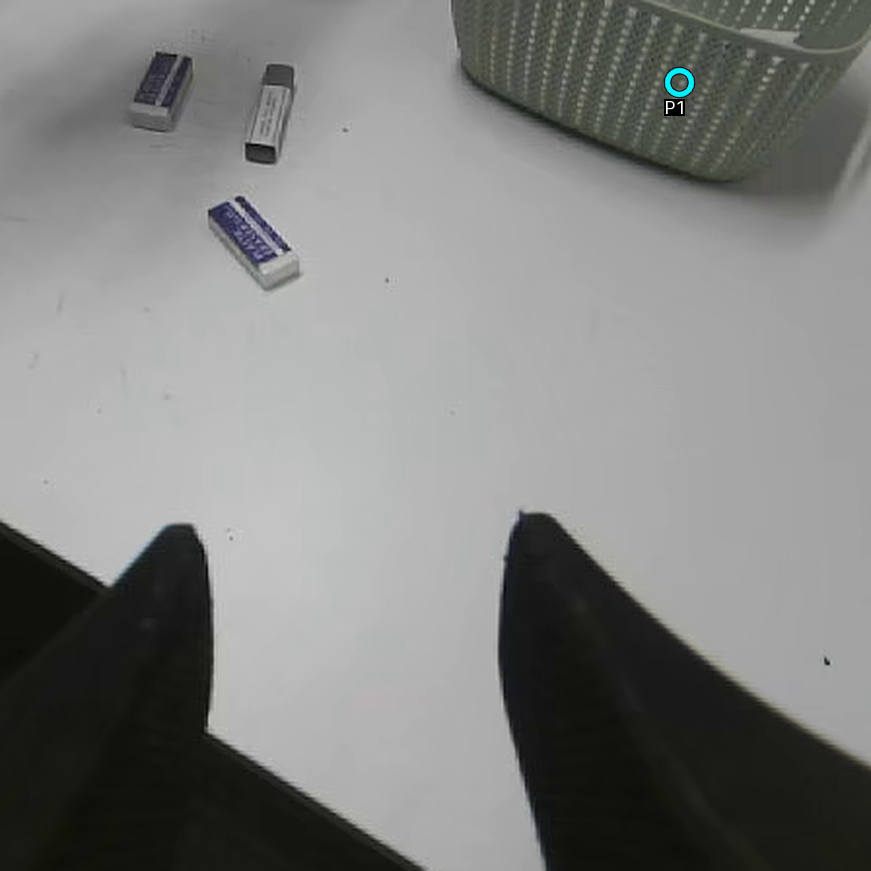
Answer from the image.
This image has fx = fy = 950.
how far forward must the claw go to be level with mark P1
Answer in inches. 14
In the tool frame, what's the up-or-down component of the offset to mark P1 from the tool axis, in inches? up: 1
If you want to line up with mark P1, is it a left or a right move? right
